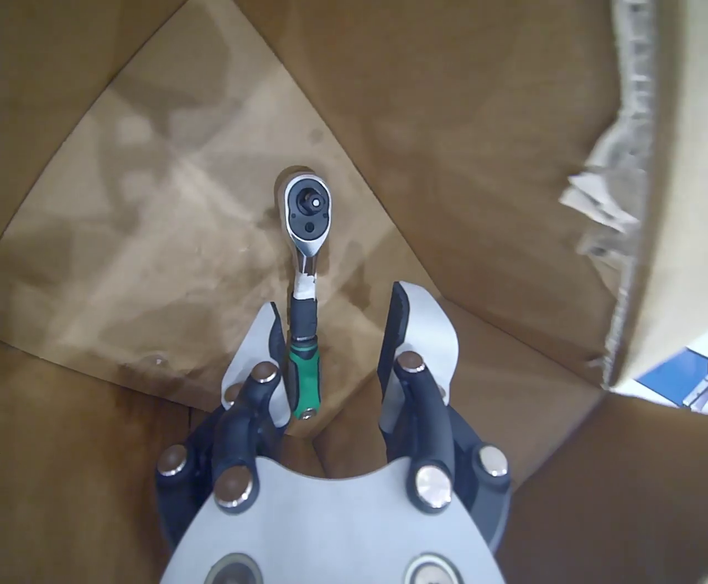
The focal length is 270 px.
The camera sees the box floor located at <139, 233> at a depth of 5.9 inches.
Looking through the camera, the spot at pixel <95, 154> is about 4.9 inches away.
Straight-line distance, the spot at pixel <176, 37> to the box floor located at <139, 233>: 4.0 inches.
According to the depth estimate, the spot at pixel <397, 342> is 3.7 inches from the camera.
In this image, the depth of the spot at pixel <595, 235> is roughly 3.7 inches.
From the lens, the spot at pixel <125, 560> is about 4.5 inches away.
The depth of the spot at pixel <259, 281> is 7.7 inches.
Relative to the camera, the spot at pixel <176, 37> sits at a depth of 4.6 inches.
